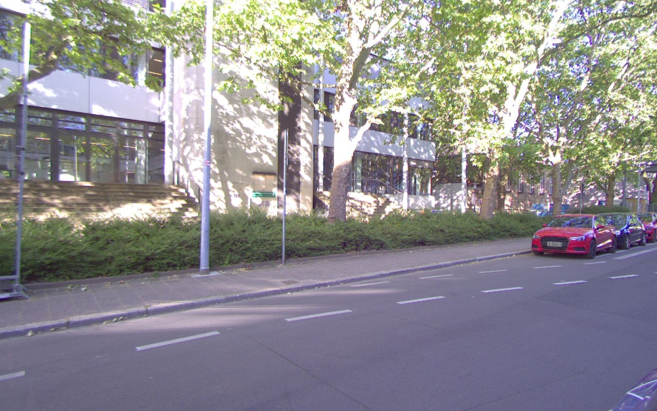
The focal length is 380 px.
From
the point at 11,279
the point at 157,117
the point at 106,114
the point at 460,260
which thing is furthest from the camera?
the point at 157,117

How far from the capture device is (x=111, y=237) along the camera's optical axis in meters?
7.81

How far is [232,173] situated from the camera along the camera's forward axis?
56.1 feet

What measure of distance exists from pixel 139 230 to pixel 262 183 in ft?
31.7

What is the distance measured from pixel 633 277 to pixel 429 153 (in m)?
26.5

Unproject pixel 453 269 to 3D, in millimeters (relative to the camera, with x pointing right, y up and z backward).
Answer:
(3195, -1572, -9551)

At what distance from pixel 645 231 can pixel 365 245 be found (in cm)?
1341

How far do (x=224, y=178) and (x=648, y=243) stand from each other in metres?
19.1

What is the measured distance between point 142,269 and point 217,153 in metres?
9.84

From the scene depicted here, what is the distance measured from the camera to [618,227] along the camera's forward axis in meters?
14.0

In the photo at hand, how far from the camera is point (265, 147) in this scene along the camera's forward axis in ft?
59.5

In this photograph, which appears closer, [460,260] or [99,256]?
[99,256]

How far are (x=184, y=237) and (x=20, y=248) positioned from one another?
117 inches

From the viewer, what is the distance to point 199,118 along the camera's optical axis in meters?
16.6

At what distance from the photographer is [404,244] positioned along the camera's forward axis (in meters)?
12.5

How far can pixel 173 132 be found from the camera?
1765 cm

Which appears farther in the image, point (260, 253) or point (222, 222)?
point (222, 222)

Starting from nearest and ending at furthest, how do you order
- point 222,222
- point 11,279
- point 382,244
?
point 11,279, point 222,222, point 382,244

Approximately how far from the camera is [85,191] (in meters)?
13.8

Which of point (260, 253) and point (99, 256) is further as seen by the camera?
point (260, 253)

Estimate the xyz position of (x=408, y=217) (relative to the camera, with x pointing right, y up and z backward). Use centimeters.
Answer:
(303, -43, -1418)

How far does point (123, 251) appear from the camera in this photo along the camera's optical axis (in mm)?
7537

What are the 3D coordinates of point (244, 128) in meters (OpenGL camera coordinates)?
(-3.87, 3.42, -17.50)
